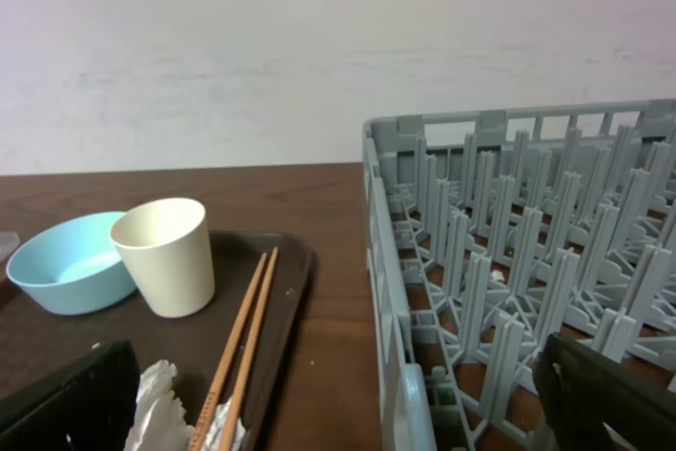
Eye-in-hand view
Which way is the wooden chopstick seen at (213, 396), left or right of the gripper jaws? Left, I think.
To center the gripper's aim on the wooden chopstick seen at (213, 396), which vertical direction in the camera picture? Direction: down.
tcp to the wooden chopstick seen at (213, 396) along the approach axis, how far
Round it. Roughly 5 inches ahead of the tips.
